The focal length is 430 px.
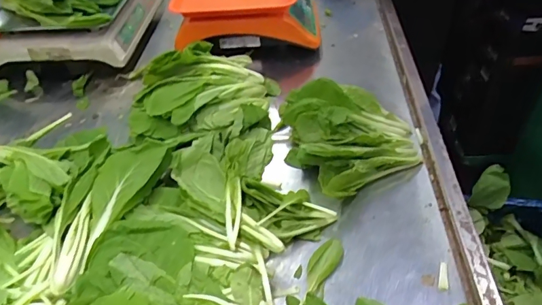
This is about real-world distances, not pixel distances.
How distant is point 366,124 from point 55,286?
44.1cm

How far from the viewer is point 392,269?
48.8cm

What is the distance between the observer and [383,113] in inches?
25.68

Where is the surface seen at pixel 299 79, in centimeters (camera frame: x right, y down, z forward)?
(5.5, -13.8, 81.6)

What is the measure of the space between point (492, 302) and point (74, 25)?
0.736 m

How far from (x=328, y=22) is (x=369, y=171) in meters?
0.469

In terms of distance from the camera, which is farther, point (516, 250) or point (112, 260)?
point (516, 250)

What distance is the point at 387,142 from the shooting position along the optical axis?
1.965 ft

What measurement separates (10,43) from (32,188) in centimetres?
36.8

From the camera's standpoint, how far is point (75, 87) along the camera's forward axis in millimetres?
773

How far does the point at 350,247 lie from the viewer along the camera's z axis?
51.6cm

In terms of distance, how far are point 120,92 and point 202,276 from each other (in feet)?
1.456

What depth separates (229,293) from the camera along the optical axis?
442 mm

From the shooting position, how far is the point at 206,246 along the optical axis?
48.7 cm

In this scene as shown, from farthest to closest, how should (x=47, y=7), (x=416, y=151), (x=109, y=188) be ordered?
1. (x=47, y=7)
2. (x=416, y=151)
3. (x=109, y=188)

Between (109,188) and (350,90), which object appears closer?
(109,188)

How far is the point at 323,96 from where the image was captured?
0.649 m

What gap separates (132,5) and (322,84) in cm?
46.5

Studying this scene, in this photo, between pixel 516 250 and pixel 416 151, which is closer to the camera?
pixel 416 151

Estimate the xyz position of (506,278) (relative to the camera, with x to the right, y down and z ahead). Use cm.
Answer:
(41.6, 22.2, 75.8)

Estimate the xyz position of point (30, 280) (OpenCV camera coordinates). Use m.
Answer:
(-0.265, 0.140, 0.473)

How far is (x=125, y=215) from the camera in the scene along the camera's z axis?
0.520 meters

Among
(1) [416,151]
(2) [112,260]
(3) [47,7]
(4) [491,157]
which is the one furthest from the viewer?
(4) [491,157]
